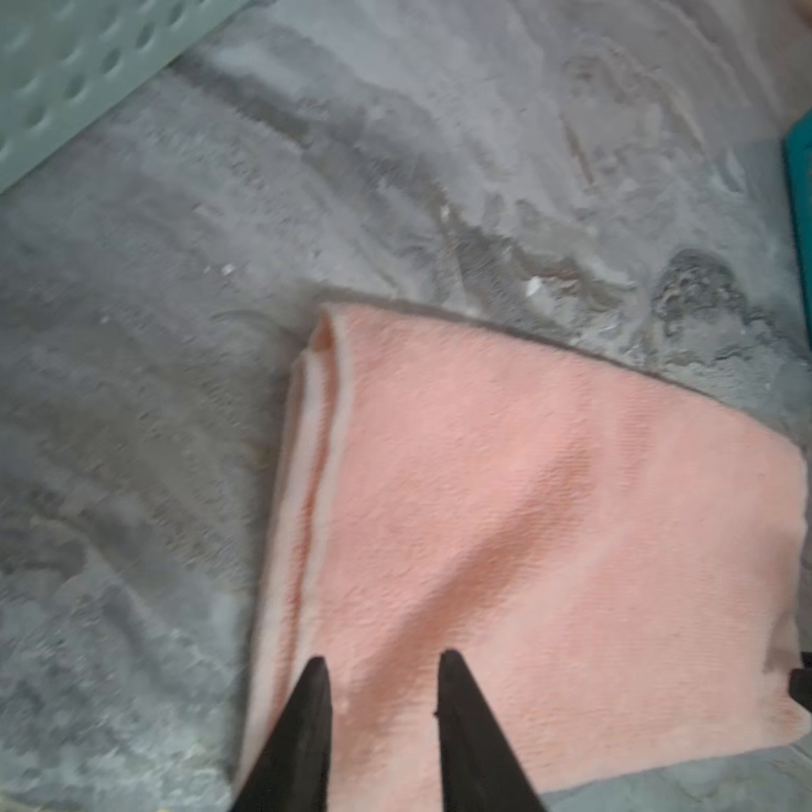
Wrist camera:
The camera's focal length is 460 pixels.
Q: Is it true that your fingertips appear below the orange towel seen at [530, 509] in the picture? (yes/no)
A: yes
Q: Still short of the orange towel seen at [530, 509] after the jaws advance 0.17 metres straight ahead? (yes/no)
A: no
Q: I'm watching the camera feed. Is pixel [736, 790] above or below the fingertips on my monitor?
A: below
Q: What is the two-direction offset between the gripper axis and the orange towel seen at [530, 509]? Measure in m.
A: right 0.067 metres, down 0.036 metres
